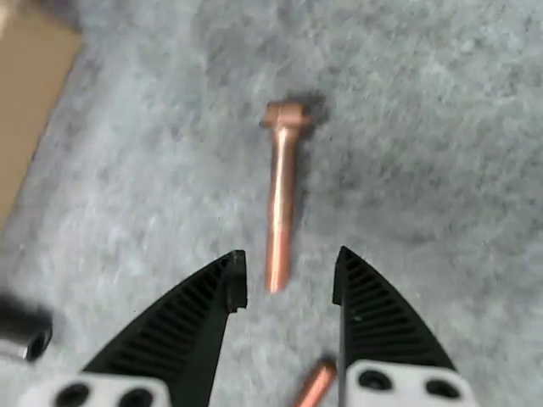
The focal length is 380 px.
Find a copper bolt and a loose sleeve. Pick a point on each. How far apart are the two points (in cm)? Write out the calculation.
Copper bolt: at (281, 199), depth ≈ 15.7 cm
Loose sleeve: at (22, 335), depth ≈ 18.1 cm
Difference in the image plane ≈ 13.6 cm
Depth difference = 18.1 - 15.7 = 2.4 cm
Distance = sqrt(difference in the image plane^2 + depth difference^2) = sqrt(13.6^2 + 2.4^2) = 13.8 cm
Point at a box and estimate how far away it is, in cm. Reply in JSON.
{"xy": [24, 102], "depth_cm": 14.6}
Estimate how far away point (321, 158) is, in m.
0.156
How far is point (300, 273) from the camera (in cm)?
16.7
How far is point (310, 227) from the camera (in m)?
0.162
